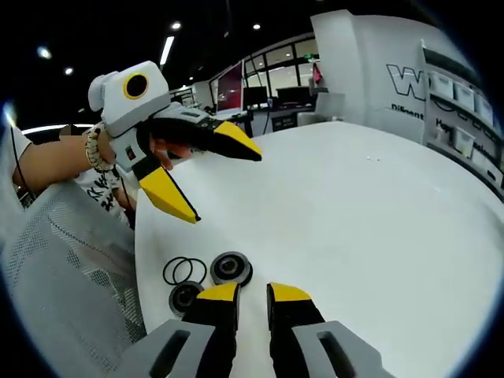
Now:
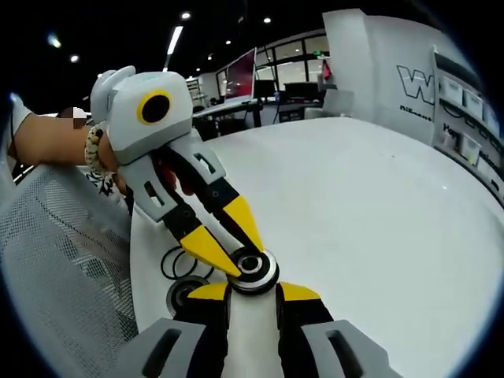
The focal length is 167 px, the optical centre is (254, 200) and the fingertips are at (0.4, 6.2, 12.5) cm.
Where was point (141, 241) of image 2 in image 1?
[145, 252]
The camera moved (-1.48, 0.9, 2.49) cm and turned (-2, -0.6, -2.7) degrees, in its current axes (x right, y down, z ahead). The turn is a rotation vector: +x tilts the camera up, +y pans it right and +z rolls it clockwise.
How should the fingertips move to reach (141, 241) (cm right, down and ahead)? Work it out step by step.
Same point in image 1: (145, 252)
Lens distortion: too large to triangulate
Depth by eye ≈ 18.0 cm
Right of the camera ≈ -14.9 cm
Down from the camera ≈ 5.4 cm
From the fingertips = (right, down, depth) - fingertips = (-14.9, 5.4, 18.0) - (0.4, 6.2, 12.5) = (-15.3, -0.8, 5.5) cm
Is that point where the fingertips would close? no
